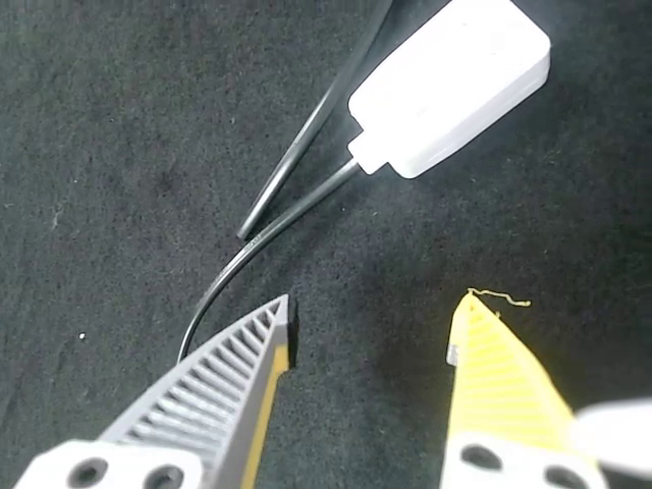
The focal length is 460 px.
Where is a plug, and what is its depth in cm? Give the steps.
Pixel: (476, 60)
Edges: (407, 40), (478, 133)
Size in pixels = sqrt((478 - 407)^2 + (133 - 40)^2) = 117 px
Actual size: about 3.3 cm
Distance from the camera = focal length * actual size / size in pixels = 460 * 3.3 / 117 = 13.0 cm
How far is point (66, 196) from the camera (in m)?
0.199
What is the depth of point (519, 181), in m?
0.131
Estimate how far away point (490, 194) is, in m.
0.133
